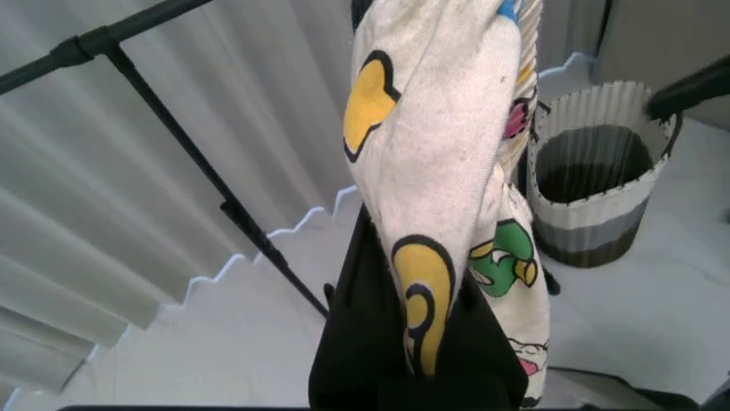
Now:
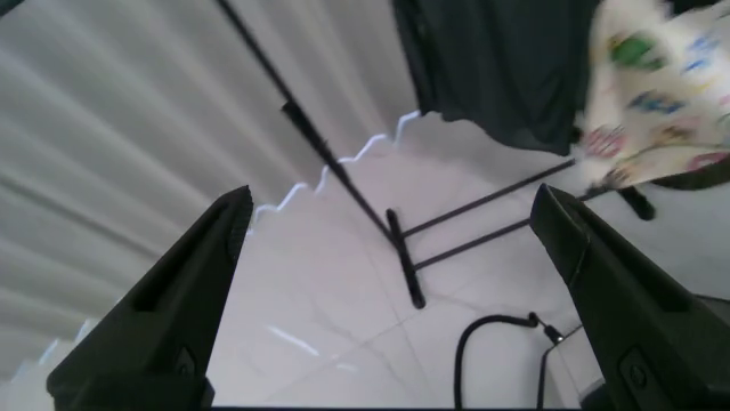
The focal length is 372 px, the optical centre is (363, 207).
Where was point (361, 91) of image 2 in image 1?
[300, 168]
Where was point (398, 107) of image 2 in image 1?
[335, 182]
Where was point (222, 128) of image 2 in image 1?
[157, 202]
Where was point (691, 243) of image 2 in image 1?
[589, 317]
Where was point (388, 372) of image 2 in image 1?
out of view
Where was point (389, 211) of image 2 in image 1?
[327, 286]
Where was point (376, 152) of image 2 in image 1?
[315, 224]
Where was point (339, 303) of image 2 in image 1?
[273, 383]
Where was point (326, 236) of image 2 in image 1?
[262, 311]
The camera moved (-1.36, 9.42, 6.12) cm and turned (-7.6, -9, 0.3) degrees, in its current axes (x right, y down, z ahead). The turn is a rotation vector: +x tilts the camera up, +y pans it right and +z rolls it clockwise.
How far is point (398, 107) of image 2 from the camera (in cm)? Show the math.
In image 1: (335, 182)
Lens distortion: small
Without the rotation = (335, 182) rotated by (7.6, 9, -0.3) degrees = (393, 132)
Disparity in y = 132 - 107 = 25 px
Pixels from centre = 132 - 207 = -75 px
Depth = (focal length * move down - pixels from centre * move ahead) / disparity = (372 * 9.42 - (-75) * 6.12) / 25 = (3504.24 - (-459)) / 25 = 3963.24 / 25 = 158.5 cm
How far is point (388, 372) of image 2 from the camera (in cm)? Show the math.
In image 1: out of view, so can't triangulate
Estimated depth: about 112.2 cm
